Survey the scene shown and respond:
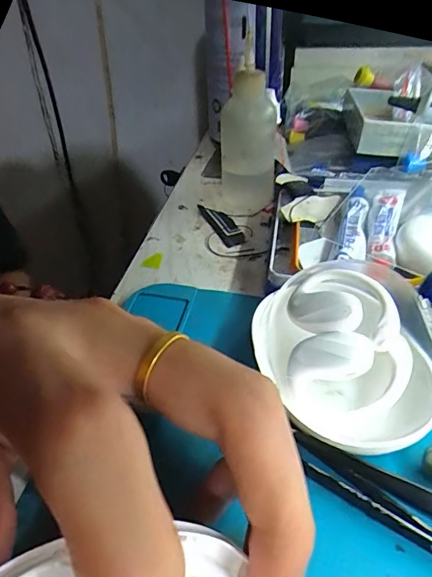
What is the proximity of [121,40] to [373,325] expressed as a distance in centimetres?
52.6

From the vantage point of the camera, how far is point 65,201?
0.746 meters

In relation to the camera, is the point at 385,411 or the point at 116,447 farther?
the point at 385,411

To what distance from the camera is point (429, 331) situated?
0.554 feet

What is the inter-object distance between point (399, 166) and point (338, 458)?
19.7 cm

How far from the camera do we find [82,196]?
2.412ft

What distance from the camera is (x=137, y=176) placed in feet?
2.227

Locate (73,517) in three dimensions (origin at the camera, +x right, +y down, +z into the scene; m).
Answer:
(-0.023, 0.037, 0.071)

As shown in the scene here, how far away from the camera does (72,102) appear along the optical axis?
0.643 meters

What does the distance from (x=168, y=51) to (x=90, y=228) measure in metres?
0.353

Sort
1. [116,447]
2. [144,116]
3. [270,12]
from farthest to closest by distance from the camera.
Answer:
[144,116] > [270,12] > [116,447]

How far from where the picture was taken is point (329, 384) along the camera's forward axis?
0.175 m

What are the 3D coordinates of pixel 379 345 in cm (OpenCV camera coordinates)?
(6.4, 2.2, 17.1)

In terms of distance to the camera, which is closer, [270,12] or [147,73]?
[270,12]

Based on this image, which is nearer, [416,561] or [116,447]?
[116,447]

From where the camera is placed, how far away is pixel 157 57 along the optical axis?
51.7 centimetres

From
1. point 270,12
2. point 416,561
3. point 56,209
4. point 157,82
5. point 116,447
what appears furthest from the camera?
point 56,209

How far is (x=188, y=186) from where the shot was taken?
1.119 feet

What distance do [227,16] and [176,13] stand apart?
15.5 centimetres

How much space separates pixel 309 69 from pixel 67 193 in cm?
48.8

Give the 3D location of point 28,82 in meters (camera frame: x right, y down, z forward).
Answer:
(-0.272, -0.299, 0.633)

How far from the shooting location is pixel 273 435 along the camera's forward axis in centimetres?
10.1

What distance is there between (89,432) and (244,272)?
0.178 m
